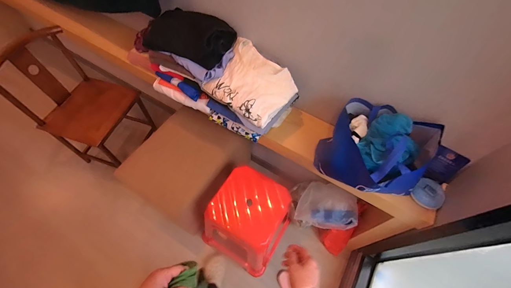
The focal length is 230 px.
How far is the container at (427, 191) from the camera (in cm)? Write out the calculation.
Edges: (414, 185), (444, 202)
True size: about 10.6 cm
Apparent size = sqrt((444 - 414)^2 + (202 - 185)^2) = 34 px
Distance from the camera = focal length * true size / apparent size = 230 * 10.6 / 34 = 71.7 cm
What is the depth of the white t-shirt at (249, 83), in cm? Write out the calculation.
Edges: (233, 45), (297, 92)
True size: about 26.2 cm
Apparent size = sqrt((297 - 233)^2 + (92 - 45)^2) = 79 px
Distance from the camera = focal length * true size / apparent size = 230 * 26.2 / 79 = 76.3 cm
